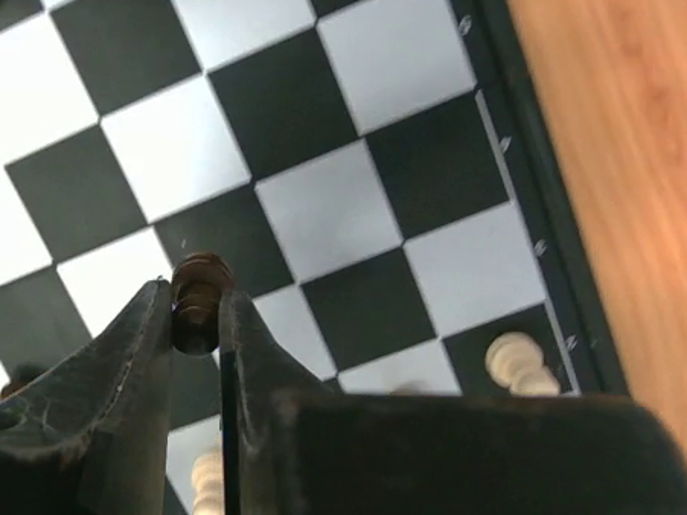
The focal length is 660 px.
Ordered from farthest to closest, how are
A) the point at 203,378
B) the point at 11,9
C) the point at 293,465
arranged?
the point at 203,378 → the point at 11,9 → the point at 293,465

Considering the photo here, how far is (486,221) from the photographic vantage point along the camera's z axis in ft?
0.700

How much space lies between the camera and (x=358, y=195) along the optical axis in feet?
0.675

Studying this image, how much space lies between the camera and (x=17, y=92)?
18.3 cm

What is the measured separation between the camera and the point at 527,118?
7.95 inches

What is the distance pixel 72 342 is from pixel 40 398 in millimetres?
143

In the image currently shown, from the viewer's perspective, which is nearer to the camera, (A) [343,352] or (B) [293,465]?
(B) [293,465]

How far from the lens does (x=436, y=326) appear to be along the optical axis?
22.4 cm

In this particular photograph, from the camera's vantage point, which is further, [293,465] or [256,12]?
[256,12]

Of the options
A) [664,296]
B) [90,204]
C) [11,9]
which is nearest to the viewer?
[11,9]

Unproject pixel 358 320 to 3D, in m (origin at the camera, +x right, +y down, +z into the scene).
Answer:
(0.004, 0.020, 0.220)

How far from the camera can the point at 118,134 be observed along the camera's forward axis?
0.191 metres

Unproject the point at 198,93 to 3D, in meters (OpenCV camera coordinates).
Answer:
(-0.043, -0.049, 0.190)

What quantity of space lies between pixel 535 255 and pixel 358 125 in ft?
0.229

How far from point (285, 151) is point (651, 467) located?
0.171 m

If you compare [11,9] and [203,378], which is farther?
[203,378]

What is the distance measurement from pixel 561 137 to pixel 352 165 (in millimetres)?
73

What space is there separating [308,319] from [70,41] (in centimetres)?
11.5

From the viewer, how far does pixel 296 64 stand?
0.190 m

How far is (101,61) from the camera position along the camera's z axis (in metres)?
0.183

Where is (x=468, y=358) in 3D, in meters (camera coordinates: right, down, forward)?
(0.040, 0.033, 0.229)

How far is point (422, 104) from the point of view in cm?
19.9

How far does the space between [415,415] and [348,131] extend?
17.0cm
